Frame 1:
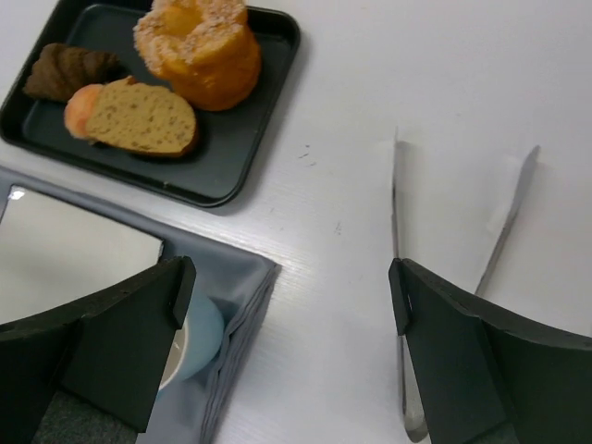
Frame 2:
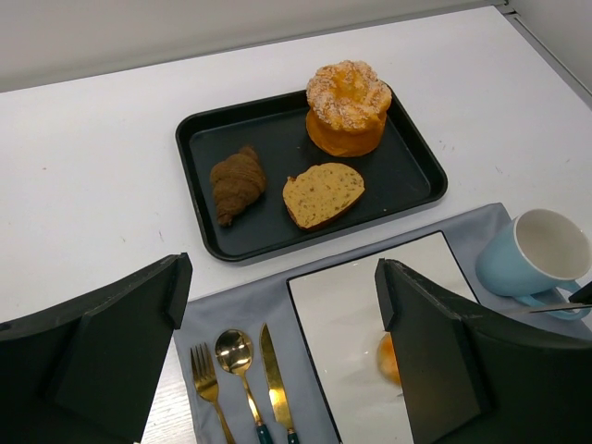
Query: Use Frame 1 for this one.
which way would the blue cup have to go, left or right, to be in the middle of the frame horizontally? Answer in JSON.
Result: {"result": "right"}
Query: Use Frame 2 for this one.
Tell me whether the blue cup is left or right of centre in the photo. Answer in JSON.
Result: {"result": "right"}
